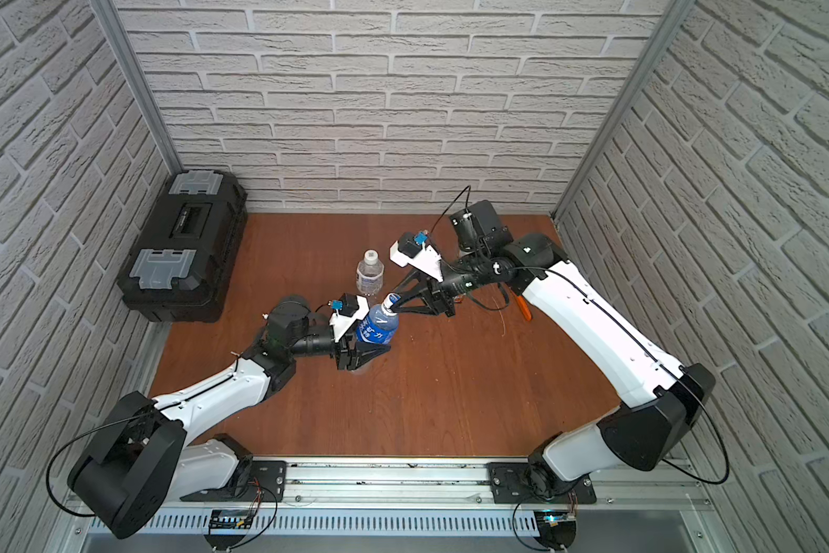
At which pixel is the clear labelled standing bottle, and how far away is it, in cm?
(370, 275), 87.1 cm
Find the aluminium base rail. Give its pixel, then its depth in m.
(350, 495), 0.761 m
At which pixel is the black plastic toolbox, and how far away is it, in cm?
(180, 266), 87.0 cm
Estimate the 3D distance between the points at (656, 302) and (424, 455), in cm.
62.4
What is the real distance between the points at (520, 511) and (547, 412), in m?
0.216
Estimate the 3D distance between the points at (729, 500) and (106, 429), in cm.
104.0
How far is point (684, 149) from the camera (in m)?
0.786
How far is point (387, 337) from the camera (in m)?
0.699
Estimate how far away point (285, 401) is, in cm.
86.1
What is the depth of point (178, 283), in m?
0.846
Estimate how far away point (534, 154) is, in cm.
110.0
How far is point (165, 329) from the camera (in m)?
0.988
